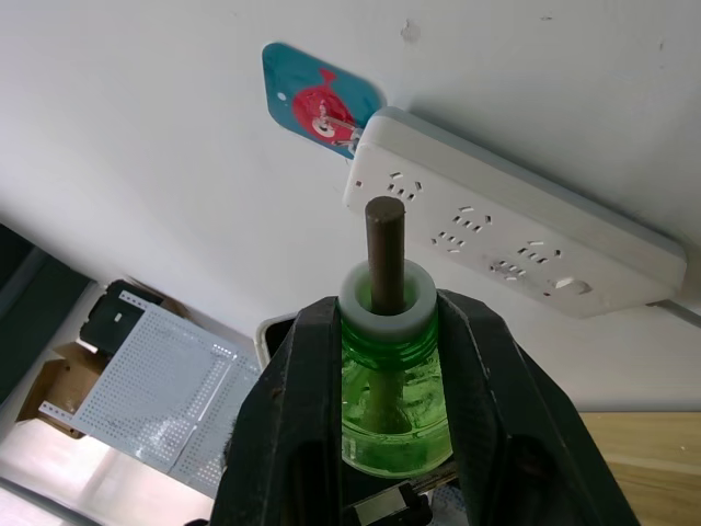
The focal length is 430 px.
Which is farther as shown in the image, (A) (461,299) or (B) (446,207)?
(B) (446,207)

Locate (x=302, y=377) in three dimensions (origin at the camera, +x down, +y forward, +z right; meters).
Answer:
(0.018, 0.068, -0.008)

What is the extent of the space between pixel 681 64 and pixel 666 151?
4.3cm

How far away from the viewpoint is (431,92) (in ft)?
0.679

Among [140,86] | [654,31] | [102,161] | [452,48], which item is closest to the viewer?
[654,31]

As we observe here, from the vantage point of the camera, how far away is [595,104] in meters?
0.175

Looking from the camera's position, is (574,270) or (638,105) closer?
(638,105)

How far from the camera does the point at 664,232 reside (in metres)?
0.218

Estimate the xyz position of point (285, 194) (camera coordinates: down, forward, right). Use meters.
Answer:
(-0.062, 0.376, -0.059)

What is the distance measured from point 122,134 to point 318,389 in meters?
0.442

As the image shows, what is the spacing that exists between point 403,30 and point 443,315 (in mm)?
144

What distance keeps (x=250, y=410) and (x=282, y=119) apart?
0.241m

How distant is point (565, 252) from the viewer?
0.222 meters

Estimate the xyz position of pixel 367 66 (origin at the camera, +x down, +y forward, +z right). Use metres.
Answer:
(-0.098, 0.209, 0.007)

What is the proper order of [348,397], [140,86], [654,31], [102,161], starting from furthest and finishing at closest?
1. [102,161]
2. [140,86]
3. [654,31]
4. [348,397]

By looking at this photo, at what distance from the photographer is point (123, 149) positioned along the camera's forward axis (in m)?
0.453

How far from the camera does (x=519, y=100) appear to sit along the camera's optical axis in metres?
0.189

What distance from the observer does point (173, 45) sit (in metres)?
0.258

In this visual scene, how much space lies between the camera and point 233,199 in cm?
43.8

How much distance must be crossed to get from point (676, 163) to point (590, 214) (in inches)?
1.51

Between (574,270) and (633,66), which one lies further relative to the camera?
(574,270)

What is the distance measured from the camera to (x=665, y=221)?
0.696ft

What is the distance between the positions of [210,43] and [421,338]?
0.753 ft
